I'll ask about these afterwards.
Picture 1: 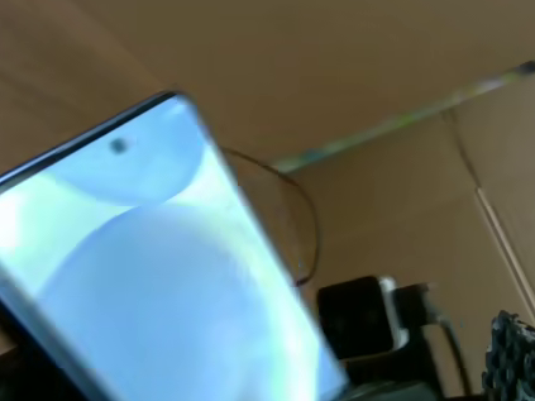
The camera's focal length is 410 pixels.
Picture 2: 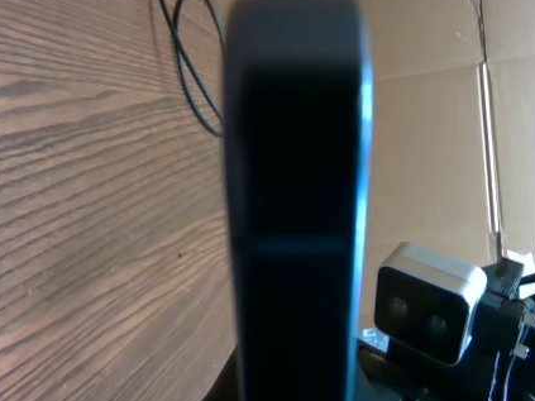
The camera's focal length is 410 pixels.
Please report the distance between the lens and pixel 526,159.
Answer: Its depth is about 0.873 m.
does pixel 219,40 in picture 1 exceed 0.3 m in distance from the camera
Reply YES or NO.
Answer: YES.
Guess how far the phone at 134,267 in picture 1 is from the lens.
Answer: 0.085 m.
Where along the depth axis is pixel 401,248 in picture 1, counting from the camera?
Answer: It's about 0.947 m away.
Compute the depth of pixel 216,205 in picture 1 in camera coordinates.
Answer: Depth: 0.109 m.
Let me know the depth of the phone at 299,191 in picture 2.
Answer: 0.045 m.
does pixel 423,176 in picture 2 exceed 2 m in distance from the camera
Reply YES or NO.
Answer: NO.
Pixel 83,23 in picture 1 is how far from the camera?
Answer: Around 0.465 m.
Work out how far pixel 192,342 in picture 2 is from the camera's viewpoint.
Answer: That's 0.374 m.
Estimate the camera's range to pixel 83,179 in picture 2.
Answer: Somewhere near 0.263 m.
